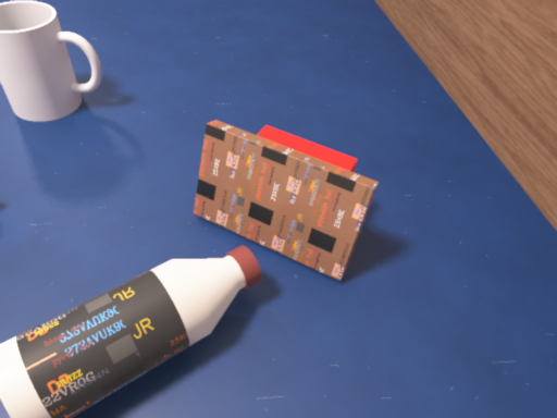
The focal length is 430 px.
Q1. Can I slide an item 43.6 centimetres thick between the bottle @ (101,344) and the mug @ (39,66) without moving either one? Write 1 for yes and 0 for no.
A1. 0

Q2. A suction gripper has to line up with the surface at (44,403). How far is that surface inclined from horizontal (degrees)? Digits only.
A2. 56

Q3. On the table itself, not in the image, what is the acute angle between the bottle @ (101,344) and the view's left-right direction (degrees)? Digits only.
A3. 37

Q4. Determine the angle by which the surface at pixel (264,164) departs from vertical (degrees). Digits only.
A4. 19

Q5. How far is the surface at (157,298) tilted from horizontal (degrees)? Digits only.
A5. 13

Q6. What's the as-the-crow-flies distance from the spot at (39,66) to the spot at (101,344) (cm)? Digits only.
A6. 31.8

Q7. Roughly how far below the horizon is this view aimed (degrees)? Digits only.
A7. 47

